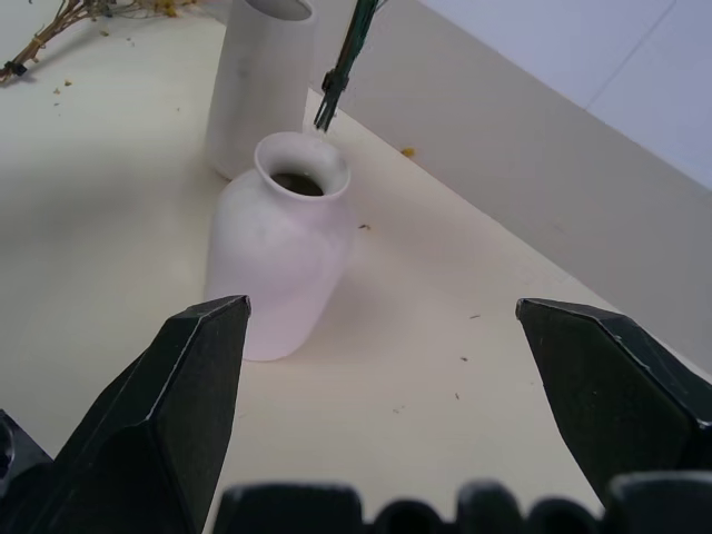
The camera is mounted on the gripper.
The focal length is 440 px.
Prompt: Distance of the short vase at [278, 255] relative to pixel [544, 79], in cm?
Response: 64.0 centimetres

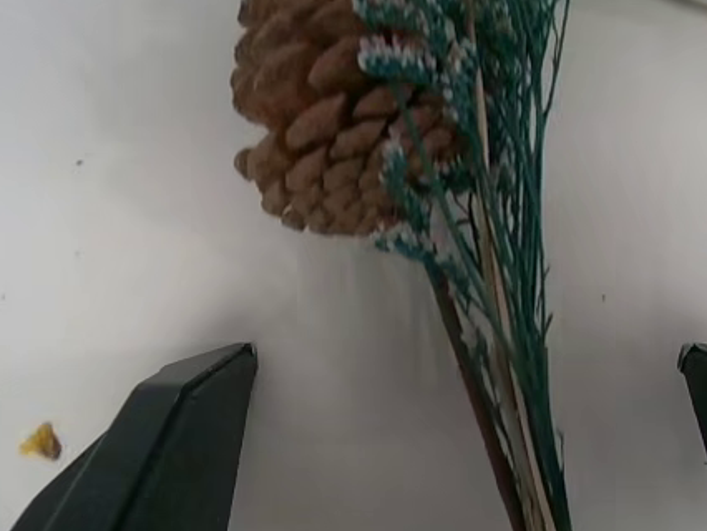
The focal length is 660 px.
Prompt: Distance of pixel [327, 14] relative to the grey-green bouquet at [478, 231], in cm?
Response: 3.6 centimetres

